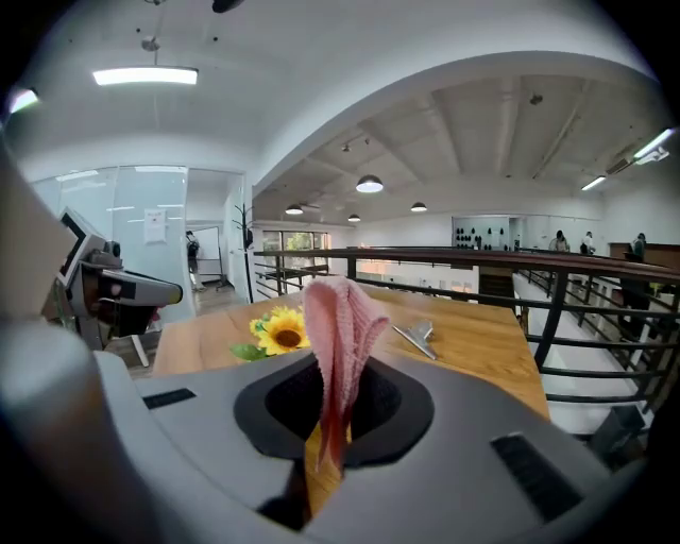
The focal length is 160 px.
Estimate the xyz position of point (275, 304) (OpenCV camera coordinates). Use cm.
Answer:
(-29.5, 16.6, 69.5)

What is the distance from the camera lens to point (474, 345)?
0.324 meters

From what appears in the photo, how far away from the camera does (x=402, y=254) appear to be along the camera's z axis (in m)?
0.892

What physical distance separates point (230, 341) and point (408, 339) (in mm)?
507

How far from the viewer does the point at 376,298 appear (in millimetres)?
764

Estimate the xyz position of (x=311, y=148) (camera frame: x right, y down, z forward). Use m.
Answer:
(-0.313, -1.315, 1.515)

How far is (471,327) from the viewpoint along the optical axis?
16.18 inches

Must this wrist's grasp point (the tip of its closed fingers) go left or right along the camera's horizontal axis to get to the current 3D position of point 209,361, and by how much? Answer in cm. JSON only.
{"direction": "left", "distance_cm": 31.0}

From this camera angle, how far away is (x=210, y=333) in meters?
0.422

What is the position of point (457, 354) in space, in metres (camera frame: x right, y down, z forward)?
(0.281, 0.208, 0.309)

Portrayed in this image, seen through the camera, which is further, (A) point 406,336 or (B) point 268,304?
(B) point 268,304

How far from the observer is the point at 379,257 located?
38.77 inches

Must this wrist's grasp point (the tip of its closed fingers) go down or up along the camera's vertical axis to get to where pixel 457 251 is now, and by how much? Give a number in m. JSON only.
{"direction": "up", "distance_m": 0.140}

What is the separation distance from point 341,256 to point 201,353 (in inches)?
37.23

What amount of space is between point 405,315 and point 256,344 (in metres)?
0.500

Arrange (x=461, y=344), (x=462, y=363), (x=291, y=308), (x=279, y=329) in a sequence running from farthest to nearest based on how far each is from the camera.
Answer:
(x=291, y=308) > (x=461, y=344) > (x=462, y=363) > (x=279, y=329)

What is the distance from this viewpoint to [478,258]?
0.660 m

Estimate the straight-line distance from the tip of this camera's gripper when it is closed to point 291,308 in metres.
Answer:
0.590

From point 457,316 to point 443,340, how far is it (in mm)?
198

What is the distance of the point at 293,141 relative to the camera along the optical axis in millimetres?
1501

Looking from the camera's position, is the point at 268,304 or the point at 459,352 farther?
the point at 268,304

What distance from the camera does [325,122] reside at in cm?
114.3

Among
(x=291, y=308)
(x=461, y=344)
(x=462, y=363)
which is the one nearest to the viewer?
(x=462, y=363)

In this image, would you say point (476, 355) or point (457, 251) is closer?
point (476, 355)

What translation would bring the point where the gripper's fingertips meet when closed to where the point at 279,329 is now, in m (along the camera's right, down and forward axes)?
(-0.081, 0.037, 0.110)

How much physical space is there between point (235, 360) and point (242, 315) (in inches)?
11.61

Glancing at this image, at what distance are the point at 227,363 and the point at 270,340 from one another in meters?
0.244
